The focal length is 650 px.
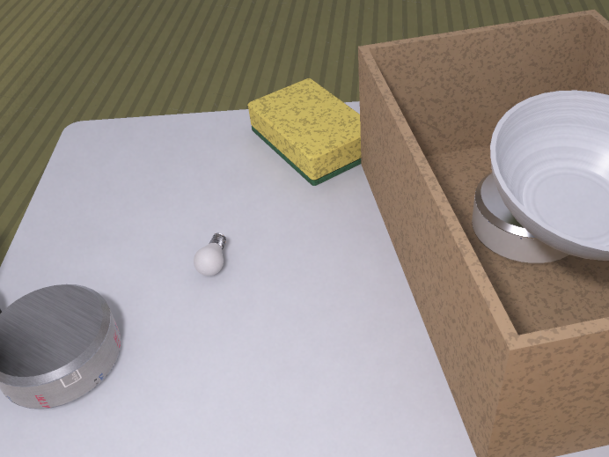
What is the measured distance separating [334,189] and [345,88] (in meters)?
0.168

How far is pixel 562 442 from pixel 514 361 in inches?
4.05

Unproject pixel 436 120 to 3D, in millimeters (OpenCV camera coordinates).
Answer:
(116, -95, 570)

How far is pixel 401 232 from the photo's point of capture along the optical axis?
18.94 inches

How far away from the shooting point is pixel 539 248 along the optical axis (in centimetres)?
47.4

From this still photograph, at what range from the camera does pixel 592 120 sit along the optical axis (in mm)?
412

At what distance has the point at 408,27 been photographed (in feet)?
2.572

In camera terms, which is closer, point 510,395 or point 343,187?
point 510,395

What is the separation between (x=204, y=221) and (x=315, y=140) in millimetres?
121

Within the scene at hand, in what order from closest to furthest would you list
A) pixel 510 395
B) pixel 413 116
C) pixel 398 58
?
pixel 510 395 → pixel 398 58 → pixel 413 116

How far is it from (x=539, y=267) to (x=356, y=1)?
1.633ft

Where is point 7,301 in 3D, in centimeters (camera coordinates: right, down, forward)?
(-23.0, 5.7, 51.2)

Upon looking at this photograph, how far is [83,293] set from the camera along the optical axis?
46.3 cm

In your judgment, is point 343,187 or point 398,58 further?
point 343,187

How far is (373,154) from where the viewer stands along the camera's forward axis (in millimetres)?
533

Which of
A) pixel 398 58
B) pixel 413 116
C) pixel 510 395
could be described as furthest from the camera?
pixel 413 116

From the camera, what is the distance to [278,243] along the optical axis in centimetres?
53.3

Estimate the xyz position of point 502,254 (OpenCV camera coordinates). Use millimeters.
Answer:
(149, 19, 491)

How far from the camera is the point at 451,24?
782 mm

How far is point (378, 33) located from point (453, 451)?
0.533 m

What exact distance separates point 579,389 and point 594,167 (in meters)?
0.154

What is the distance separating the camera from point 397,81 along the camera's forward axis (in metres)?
0.536
